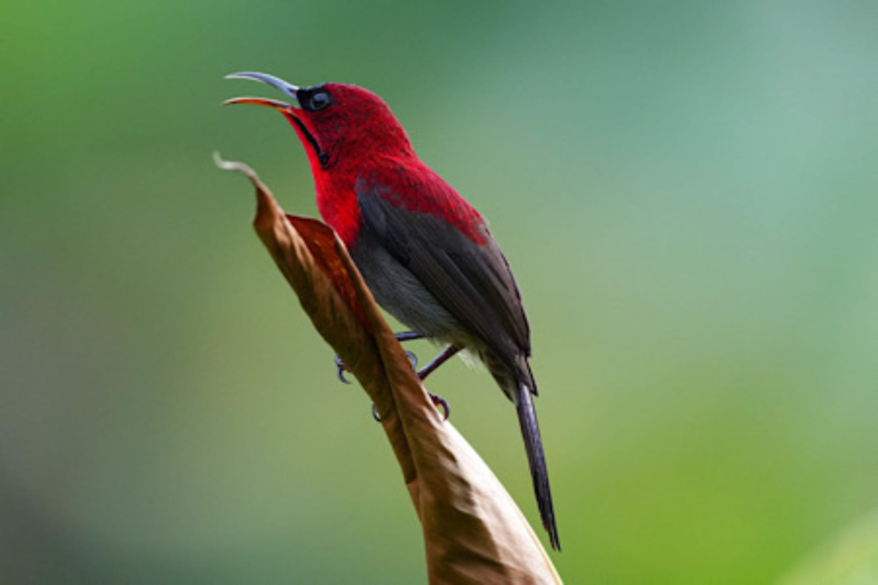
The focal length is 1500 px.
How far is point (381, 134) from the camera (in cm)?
30.4
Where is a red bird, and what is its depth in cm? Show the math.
Position in the image: (415, 241)
Endpoints: (261, 73), (559, 546)
Span in the image = sqrt((559 - 261)^2 + (546 - 73)^2) = 559 px
Physical span ≈ 11.5 cm
Depth = focal length * physical span / span in the image = 1500 * 11.5 / 559 = 30.9 cm
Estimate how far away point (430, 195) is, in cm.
30.7
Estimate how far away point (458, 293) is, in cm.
31.2
